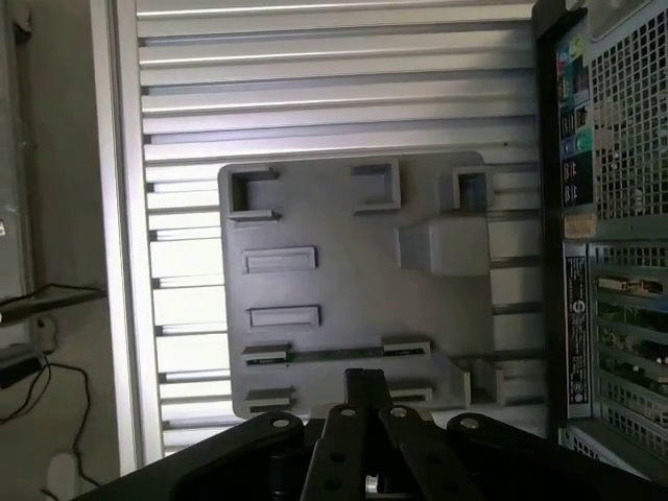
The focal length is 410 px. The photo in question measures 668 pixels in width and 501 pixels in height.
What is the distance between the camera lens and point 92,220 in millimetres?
1178

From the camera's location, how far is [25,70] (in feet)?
3.86

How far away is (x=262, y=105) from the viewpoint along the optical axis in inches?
13.43

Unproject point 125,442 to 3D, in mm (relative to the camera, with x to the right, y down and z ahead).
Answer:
(-173, 156, 339)

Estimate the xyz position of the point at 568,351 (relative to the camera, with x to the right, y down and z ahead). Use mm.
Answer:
(189, 77, 327)

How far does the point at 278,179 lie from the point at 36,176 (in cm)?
118.4

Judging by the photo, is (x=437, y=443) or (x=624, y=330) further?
(x=624, y=330)

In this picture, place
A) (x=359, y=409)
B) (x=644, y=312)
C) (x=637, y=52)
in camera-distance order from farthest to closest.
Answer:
(x=644, y=312), (x=637, y=52), (x=359, y=409)

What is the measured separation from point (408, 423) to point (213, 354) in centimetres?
27.1

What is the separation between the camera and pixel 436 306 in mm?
335

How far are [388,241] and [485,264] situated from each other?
14.1 centimetres

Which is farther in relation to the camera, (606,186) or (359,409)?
(606,186)

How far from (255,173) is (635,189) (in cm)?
25.0

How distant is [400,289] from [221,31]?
261mm

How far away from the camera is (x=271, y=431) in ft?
0.32

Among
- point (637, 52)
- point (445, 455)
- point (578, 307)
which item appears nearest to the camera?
point (445, 455)

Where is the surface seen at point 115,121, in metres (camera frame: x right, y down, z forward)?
(-0.183, -0.112, 0.342)

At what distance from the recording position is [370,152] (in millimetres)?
341

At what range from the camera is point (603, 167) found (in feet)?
0.91

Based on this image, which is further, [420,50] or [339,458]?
[420,50]

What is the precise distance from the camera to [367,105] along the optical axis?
34.1 centimetres

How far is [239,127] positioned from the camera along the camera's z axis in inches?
13.44

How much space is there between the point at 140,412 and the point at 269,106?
0.28 m
